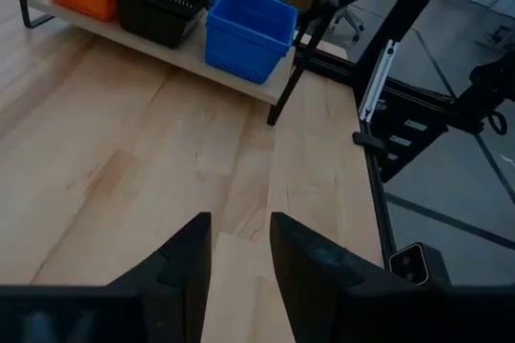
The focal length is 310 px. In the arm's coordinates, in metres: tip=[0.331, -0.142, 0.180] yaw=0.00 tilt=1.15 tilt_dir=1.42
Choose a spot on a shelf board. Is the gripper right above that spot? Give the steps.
Shelf board: pixel (186, 56)
Going straight down, the gripper lands: below the picture
Offset right in the picture ≈ -0.019 m
Offset up in the picture ≈ 0.375 m
Picture right, in the arm's axes = (cos(yaw), sin(yaw)) = (cos(0.00), sin(0.00)) = (1.000, 0.000)
Picture up, in the arm's axes = (-sin(yaw), cos(yaw)) = (0.000, 1.000)
Move = offset right × picture right + offset up × picture up = -0.019 × (1.000, 0.000) + 0.375 × (0.000, 1.000) = (-0.019, 0.375) m
New position = tip + move = (0.331, -0.142) + (-0.019, 0.375) = (0.312, 0.233) m
Distance to move = √((-0.019)² + 0.375²) = 0.375 m
Lined up (within 0.02 m)? 0.375 ≥ 0.02, so no
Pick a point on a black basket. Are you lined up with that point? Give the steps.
Black basket: pixel (162, 20)
Going straight down, the gripper lands: below the picture
Offset right in the picture ≈ -0.062 m
Offset up in the picture ≈ 0.377 m
Picture right, in the arm's axes = (cos(yaw), sin(yaw)) = (cos(0.00), sin(0.00)) = (1.000, 0.000)
Picture up, in the arm's axes = (-sin(yaw), cos(yaw)) = (0.000, 1.000)
Move = offset right × picture right + offset up × picture up = -0.062 × (1.000, 0.000) + 0.377 × (0.000, 1.000) = (-0.062, 0.377) m
New position = tip + move = (0.331, -0.142) + (-0.062, 0.377) = (0.269, 0.235) m
Distance to move = √((-0.062)² + 0.377²) = 0.382 m
Lined up (within 0.02 m)? 0.382 ≥ 0.02, so no
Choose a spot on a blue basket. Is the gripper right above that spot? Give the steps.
Blue basket: pixel (238, 48)
Going straight down, the gripper lands: below the picture
Offset right in the picture ≈ 0.044 m
Offset up in the picture ≈ 0.347 m
Picture right, in the arm's axes = (cos(yaw), sin(yaw)) = (cos(0.00), sin(0.00)) = (1.000, 0.000)
Picture up, in the arm's axes = (-sin(yaw), cos(yaw)) = (0.000, 1.000)
Move = offset right × picture right + offset up × picture up = 0.044 × (1.000, 0.000) + 0.347 × (0.000, 1.000) = (0.044, 0.347) m
New position = tip + move = (0.331, -0.142) + (0.044, 0.347) = (0.375, 0.205) m
Distance to move = √(0.044² + 0.347²) = 0.350 m
Lined up (within 0.02 m)? 0.350 ≥ 0.02, so no
